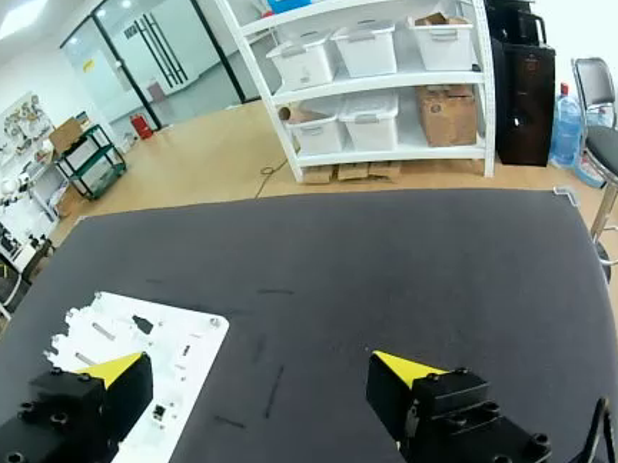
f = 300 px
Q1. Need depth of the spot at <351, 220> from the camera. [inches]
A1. The range from the camera to the spot at <351, 220> is 16.2 inches.

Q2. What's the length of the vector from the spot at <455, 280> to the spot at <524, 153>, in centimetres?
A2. The segment joining the spot at <455, 280> and the spot at <524, 153> has a length of 140.7 centimetres.

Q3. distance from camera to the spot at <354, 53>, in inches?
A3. The distance between the lens and the spot at <354, 53> is 45.6 inches.

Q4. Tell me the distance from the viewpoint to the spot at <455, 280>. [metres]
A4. From where the picture was taken, the spot at <455, 280> is about 0.300 metres away.

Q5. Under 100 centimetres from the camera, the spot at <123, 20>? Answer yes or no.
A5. no

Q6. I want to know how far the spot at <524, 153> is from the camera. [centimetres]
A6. The spot at <524, 153> lies at roughly 122.7 centimetres from the camera.

